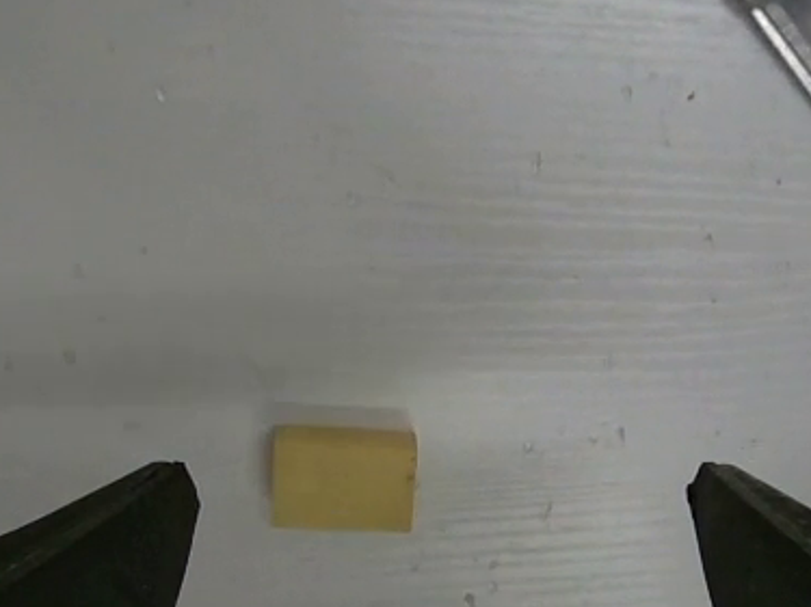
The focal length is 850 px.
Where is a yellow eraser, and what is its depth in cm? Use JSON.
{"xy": [342, 478], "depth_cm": 19.5}
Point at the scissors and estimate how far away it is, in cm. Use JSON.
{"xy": [788, 14], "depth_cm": 18.8}
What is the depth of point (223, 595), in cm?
20.8
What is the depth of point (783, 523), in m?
0.110
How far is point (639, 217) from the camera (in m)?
0.196
